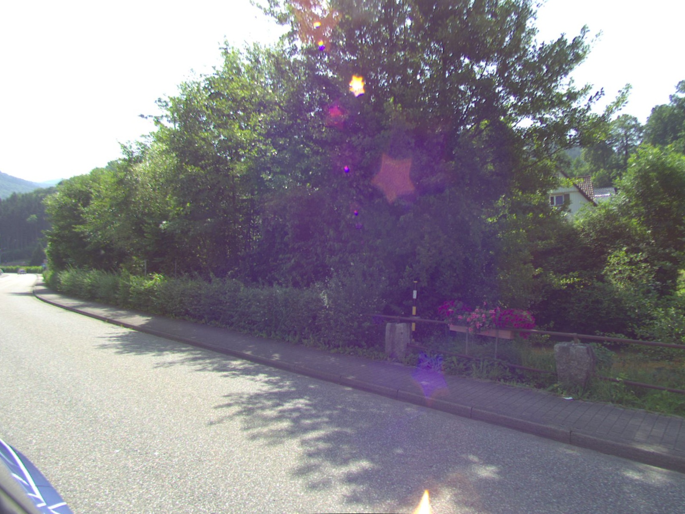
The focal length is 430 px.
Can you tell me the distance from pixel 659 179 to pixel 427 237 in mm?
13546

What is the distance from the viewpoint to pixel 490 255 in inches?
374

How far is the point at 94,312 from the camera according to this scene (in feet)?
49.3

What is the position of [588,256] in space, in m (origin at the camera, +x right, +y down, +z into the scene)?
(10.98, -0.02, 18.62)

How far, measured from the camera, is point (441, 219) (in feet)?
29.6

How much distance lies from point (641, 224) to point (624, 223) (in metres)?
0.87

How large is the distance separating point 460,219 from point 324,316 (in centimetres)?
338

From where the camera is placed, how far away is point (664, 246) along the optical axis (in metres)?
16.7

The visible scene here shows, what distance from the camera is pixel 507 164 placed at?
967 cm

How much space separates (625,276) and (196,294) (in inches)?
599

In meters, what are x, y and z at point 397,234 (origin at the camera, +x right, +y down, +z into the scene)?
(1.24, -0.49, 9.54)

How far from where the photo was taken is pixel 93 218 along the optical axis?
27556 mm

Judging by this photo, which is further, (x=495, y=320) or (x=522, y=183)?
(x=522, y=183)

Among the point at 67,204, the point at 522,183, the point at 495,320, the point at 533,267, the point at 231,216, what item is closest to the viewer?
the point at 495,320

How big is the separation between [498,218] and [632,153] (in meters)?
11.1

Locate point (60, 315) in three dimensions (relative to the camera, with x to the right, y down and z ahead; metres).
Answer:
(-9.72, 1.95, 15.22)

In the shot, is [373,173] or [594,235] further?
[594,235]

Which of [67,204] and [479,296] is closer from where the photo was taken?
[479,296]

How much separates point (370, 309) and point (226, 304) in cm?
419

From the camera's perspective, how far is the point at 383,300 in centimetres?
804

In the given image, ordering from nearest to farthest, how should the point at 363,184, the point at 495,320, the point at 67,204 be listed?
the point at 495,320, the point at 363,184, the point at 67,204

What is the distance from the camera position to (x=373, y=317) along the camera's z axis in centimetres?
782

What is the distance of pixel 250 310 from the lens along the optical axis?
30.3 ft
